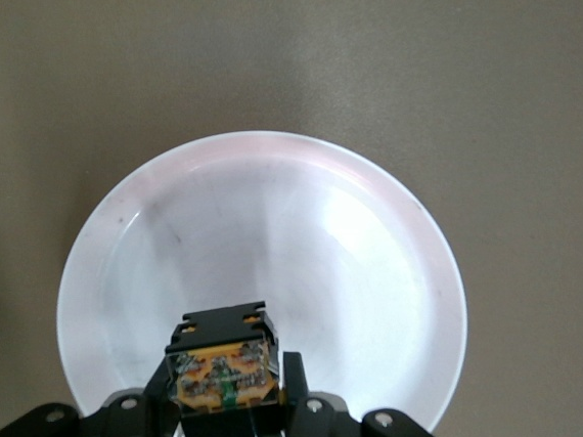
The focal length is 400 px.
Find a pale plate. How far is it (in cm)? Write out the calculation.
Pixel: (285, 219)
Opposite edges: (66, 267), (461, 286)
Size in pixels = sqrt((461 - 66)**2 + (286 - 267)**2) = 395 px
Physical size ~ 17.8 cm
Distance = focal length * physical size / size in pixels = 400 * 17.8 / 395 = 18.0 cm
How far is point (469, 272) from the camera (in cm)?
19.1
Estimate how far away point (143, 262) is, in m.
0.186
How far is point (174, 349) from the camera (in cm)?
13.0
